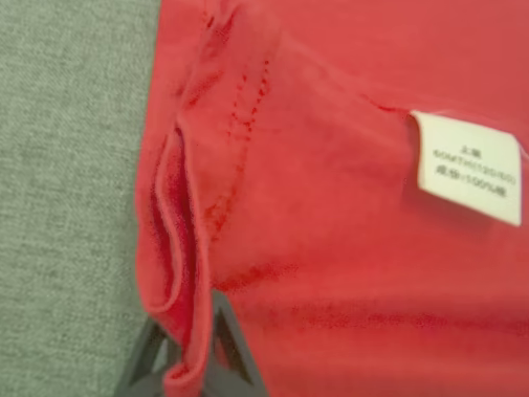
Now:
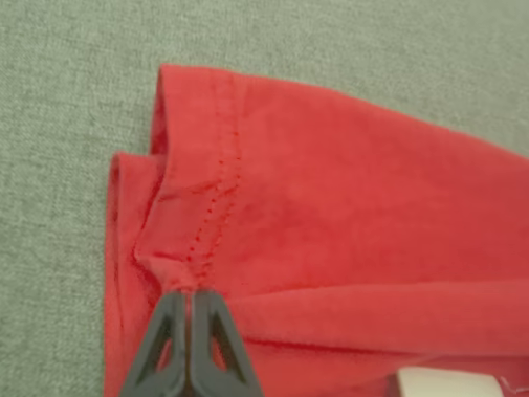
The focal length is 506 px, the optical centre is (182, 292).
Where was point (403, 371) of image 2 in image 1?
[417, 112]
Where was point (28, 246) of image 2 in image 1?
[89, 8]
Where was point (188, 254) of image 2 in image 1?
[221, 12]
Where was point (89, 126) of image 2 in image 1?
out of view
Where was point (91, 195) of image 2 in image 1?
out of view
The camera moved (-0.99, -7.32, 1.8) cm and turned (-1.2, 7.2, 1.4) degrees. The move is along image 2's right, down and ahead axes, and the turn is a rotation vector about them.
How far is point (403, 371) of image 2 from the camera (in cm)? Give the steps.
Same point in image 1: (417, 112)
Lens distortion: small
With the camera's turn undone = (417, 112) rotated by (1.2, -7.2, -1.4) degrees = (341, 104)
Parallax in y = 104 - 371 = -267 px
Pixels from centre = 104 - 292 = -188 px
Depth = (focal length * move down - pixels from centre * move ahead) / parallax = (506 * (-7.32) - (-188) * 1.8) / (-267) = (-3703.92 - (-338.4)) / (-267) = -3365.52 / (-267) = 12.6 cm
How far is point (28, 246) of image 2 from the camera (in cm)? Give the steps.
Same point in image 1: (89, 8)
Lens distortion: small
With the camera's turn undone = (89, 8) rotated by (1.2, -7.2, -1.4) degrees = (12, -13)
Parallax in y = -13 - 246 = -259 px
Pixels from centre = -13 - 292 = -305 px
Depth = (focal length * move down - pixels from centre * move ahead) / parallax = (506 * (-7.32) - (-305) * 1.8) / (-259) = (-3703.92 - (-549)) / (-259) = -3154.92 / (-259) = 12.2 cm
